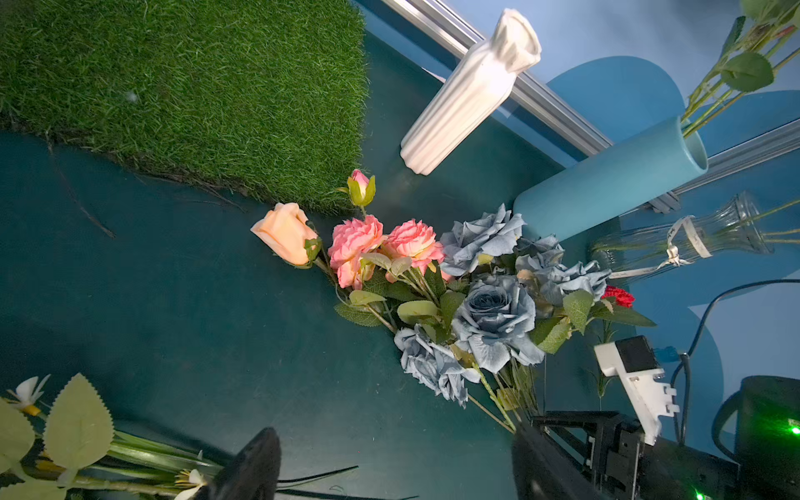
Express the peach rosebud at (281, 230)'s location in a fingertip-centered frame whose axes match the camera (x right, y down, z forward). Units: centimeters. (-9.9, -8.3, 14.8)
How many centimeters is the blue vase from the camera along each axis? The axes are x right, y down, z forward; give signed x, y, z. (29.0, -11.3, 31.3)
